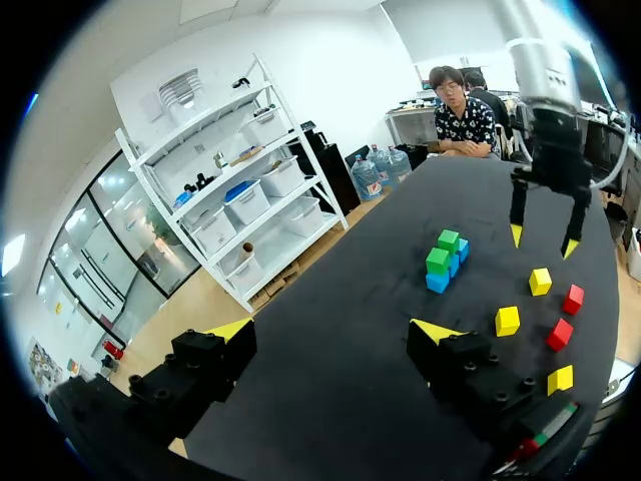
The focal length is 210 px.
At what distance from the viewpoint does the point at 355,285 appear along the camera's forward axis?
0.40 meters

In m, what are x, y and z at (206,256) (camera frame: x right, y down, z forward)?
(-0.862, 0.078, 1.296)

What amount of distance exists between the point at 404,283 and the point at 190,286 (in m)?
2.87

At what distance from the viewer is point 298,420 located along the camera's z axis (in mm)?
229

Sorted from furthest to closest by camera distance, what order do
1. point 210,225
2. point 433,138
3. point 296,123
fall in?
1. point 433,138
2. point 296,123
3. point 210,225

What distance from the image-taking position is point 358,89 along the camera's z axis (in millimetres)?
2026

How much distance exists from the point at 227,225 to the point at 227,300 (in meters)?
0.85

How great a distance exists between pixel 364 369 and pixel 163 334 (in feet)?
8.65

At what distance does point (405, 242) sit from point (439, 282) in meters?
0.15

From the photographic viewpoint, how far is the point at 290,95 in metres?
1.70

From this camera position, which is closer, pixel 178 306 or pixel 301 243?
pixel 301 243

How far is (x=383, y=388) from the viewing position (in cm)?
23.2

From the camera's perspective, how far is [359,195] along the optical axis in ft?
7.01

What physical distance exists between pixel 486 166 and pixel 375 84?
94.54 inches

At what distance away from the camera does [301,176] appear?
1570mm

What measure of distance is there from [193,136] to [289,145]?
0.89 m

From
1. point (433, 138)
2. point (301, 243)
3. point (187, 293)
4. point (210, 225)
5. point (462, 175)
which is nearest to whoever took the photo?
point (462, 175)

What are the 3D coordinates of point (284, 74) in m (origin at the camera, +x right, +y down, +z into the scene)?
(-0.457, -1.719, 1.582)

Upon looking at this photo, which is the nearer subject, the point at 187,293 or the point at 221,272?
the point at 221,272

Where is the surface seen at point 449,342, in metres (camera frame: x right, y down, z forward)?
(0.047, 0.038, 0.067)

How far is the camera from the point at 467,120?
82.8 cm

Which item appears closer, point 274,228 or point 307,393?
point 307,393

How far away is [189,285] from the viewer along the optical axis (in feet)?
7.79
